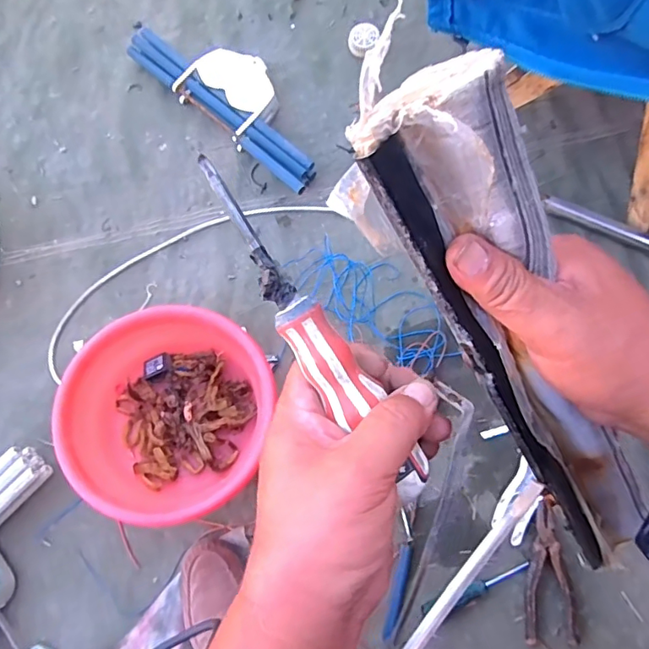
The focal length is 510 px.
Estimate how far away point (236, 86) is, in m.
0.785
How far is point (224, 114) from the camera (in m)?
0.784
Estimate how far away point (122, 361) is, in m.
0.603
